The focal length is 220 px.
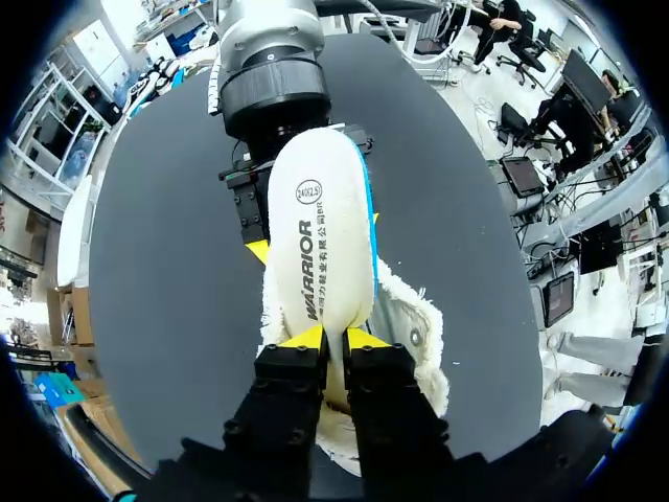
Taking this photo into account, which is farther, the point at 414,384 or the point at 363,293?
the point at 363,293

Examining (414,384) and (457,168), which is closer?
(414,384)

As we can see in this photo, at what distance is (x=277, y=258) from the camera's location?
0.318 feet

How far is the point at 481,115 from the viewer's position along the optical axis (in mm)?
1247

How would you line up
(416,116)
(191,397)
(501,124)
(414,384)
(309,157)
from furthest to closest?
(501,124)
(416,116)
(191,397)
(309,157)
(414,384)

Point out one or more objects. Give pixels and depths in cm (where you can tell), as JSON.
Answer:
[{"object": "insole", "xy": [318, 241], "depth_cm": 9.1}, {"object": "shoe", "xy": [412, 324]}]

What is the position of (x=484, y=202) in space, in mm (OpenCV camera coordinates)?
(178, -52, 219)

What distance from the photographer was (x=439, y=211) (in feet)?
0.711

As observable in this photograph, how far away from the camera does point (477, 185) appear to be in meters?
0.224

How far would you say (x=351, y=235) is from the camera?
89 mm

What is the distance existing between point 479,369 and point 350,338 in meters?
0.195

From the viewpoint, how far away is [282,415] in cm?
5.1

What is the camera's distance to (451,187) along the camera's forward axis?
224 mm

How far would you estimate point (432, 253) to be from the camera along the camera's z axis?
206mm

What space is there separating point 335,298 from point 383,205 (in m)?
0.150

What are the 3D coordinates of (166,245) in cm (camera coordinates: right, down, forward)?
(-21.1, -0.1, 21.5)

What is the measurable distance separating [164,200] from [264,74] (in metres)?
0.250
